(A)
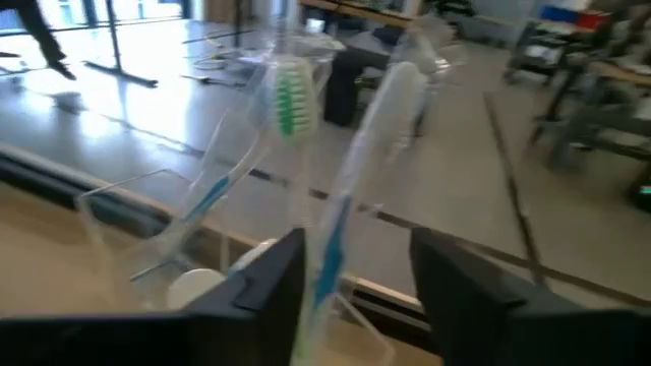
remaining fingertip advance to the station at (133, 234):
13.9 cm
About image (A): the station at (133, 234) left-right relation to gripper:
left
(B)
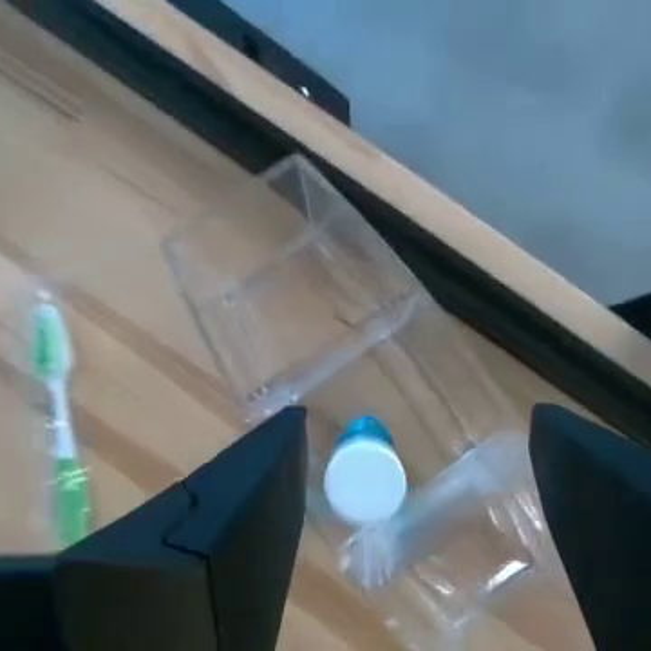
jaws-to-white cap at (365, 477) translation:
left 1.2 cm, down 3.9 cm and forward 3.8 cm
